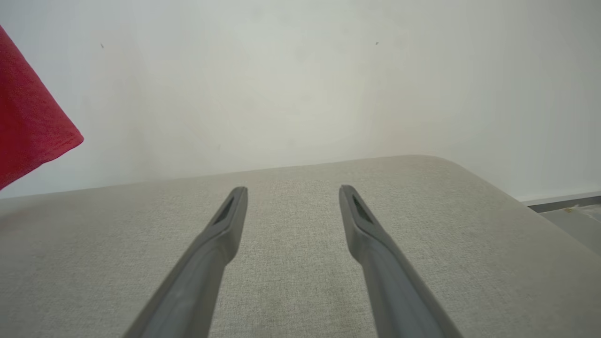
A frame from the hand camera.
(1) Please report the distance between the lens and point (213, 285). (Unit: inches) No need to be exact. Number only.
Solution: 3
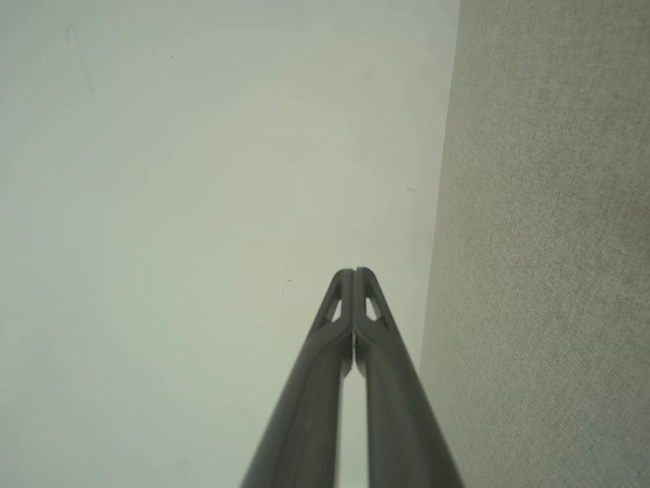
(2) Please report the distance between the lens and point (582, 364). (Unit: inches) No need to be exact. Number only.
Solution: 6
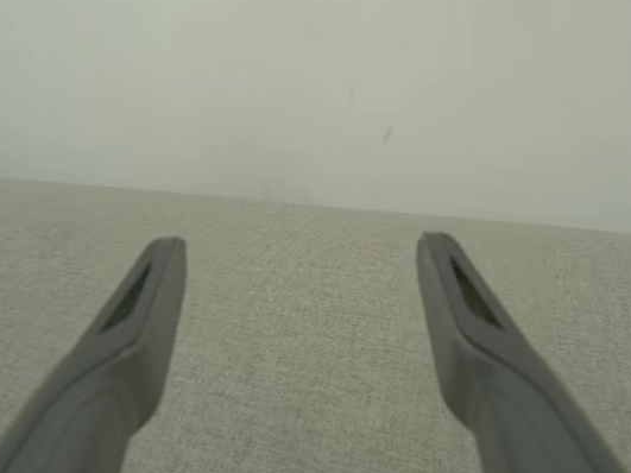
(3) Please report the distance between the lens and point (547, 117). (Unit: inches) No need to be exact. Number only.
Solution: 18
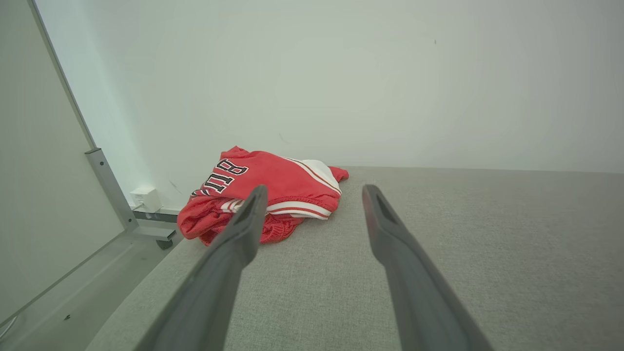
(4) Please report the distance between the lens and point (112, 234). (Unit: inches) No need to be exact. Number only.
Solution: 31
